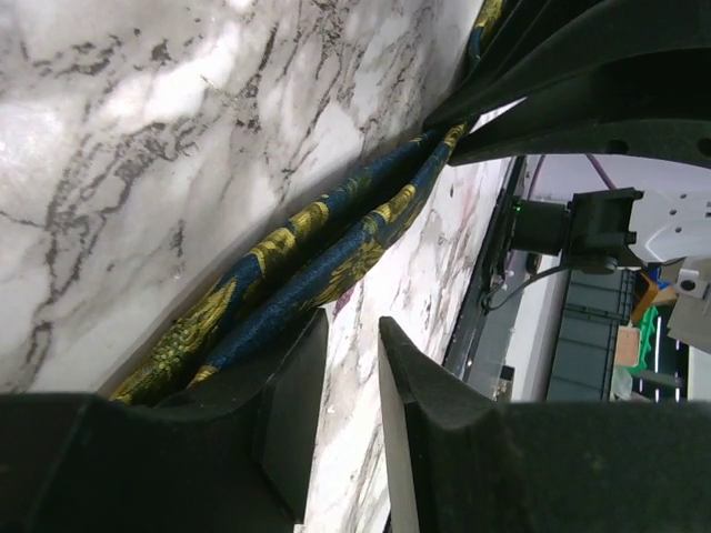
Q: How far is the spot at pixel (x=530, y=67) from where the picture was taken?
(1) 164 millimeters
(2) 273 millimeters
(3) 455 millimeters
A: (1)
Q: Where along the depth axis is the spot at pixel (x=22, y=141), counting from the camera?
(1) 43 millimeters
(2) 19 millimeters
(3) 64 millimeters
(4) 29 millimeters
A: (3)
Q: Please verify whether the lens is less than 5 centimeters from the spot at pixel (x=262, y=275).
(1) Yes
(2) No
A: (2)
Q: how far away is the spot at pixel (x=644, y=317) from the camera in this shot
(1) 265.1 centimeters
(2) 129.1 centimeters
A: (1)
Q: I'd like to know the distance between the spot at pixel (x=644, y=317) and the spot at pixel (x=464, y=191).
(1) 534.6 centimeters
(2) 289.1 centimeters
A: (2)
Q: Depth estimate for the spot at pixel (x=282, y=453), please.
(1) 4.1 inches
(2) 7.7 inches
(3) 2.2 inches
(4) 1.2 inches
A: (1)
